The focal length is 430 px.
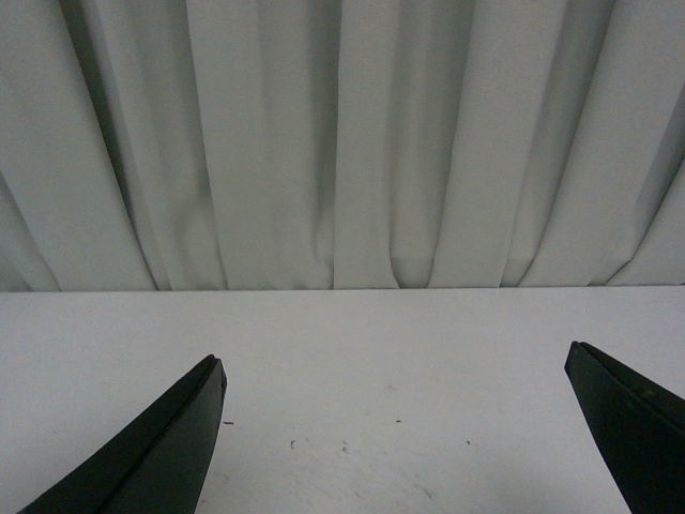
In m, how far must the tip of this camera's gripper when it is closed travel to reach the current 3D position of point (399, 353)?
0.389

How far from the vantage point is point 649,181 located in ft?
1.550

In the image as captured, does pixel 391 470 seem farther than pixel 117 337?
No

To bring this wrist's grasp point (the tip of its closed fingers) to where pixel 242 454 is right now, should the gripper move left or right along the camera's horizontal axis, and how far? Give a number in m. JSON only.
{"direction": "left", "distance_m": 0.096}

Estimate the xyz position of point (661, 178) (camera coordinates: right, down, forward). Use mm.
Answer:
(358, -94, 473)

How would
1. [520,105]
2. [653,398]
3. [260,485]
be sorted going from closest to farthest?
1. [653,398]
2. [260,485]
3. [520,105]

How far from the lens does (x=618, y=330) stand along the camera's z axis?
1.663 feet

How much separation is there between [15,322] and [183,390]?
0.590 m

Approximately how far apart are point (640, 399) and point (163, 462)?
8.6 centimetres

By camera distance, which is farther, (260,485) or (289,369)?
(289,369)

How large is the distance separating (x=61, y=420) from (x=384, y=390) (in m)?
0.315

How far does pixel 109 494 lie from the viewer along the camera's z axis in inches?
2.40

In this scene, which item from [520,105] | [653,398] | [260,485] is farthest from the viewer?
[520,105]

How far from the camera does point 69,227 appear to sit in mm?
517

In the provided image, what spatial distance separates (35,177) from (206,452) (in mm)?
517

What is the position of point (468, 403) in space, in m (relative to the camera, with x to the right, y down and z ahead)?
(0.123, 0.138, 0.416)

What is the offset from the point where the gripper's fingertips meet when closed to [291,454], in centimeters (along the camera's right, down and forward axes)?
(-5.2, 14.5, 26.9)

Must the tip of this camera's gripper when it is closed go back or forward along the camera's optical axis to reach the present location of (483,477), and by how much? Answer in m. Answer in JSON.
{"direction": "forward", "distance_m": 0.249}

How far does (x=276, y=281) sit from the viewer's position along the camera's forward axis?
573 mm

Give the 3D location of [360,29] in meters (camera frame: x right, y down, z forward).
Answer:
(0.015, -0.205, 0.373)

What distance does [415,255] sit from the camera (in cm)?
53.9

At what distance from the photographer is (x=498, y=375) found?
0.446 metres

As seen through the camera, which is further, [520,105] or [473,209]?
[473,209]

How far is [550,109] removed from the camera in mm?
433

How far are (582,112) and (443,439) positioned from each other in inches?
13.77

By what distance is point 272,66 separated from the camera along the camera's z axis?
0.406 m

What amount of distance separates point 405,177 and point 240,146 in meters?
0.180
